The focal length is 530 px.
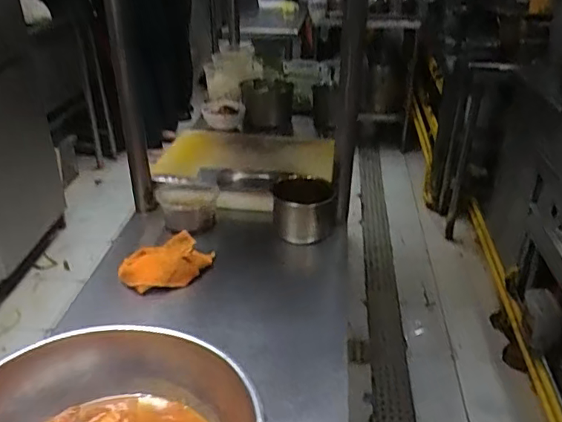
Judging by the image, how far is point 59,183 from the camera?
246.8cm

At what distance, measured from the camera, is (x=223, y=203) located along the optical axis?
1064 mm

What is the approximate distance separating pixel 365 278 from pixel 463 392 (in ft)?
2.069

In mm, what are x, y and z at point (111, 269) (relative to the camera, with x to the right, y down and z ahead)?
(-331, 114, 1058)

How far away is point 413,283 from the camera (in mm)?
2296

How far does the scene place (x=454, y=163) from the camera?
8.766ft

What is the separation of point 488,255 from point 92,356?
2.100 meters

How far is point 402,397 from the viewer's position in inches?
69.99

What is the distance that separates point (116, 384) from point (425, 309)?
1.729 metres

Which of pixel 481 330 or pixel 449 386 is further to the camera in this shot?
pixel 481 330

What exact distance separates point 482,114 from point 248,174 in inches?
57.86

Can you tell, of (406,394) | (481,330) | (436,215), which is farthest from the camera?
(436,215)

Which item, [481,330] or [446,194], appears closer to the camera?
[481,330]

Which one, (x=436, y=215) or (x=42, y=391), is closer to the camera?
(x=42, y=391)

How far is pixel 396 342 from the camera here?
2001 millimetres

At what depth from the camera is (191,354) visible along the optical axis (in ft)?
1.996

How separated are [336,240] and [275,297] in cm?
18.4

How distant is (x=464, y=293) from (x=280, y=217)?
1.450 meters

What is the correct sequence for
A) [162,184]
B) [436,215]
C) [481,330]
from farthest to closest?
1. [436,215]
2. [481,330]
3. [162,184]

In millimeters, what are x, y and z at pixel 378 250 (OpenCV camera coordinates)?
(452, 184, 2451)

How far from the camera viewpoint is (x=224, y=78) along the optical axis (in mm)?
1755

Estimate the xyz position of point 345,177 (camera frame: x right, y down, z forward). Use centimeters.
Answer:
(13.4, -7.0, 109.5)

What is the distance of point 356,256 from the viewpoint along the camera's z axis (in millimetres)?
2354
